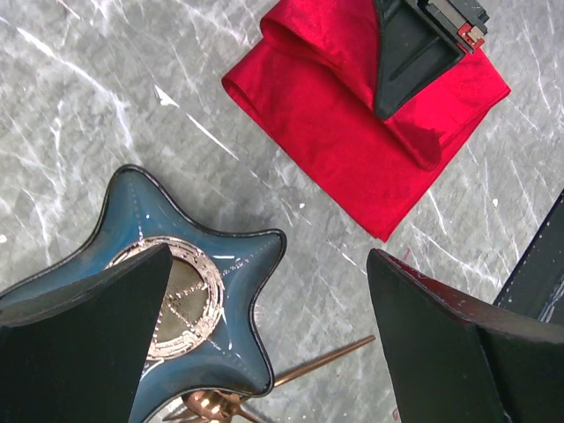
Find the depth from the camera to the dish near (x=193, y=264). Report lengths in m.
0.304 meters.

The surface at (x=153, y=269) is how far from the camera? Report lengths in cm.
About 13.1 centimeters from the camera.

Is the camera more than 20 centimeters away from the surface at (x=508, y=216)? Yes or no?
Yes.

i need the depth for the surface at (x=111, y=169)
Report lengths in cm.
Depth: 29.9 centimeters.

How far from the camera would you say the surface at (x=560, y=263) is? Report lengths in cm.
It's about 43.1 centimeters away.

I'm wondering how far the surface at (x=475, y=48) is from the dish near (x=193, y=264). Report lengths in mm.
Approximately 274 millimeters.

